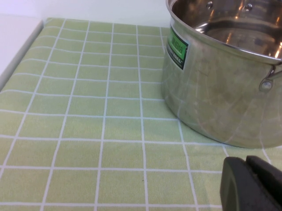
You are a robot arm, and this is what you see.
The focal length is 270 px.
| the pot @ <225, 74> distance from the spot at <258, 171> | 194 millimeters |
| closest to lens, the spot at <89, 61> or the pot @ <225, 74> | The pot @ <225, 74> |
| point-to-point distance the spot at <222, 153>–the spot at <89, 61> | 283 millimeters |
| estimated 3D distance, the spot at <173, 56> to the spot at <218, 184> | 163 millimeters |
| est. distance the spot at <54, 140> to the spot at <251, 62> | 242 millimeters |
| the spot at <54, 140> camera range | 335 millimeters |
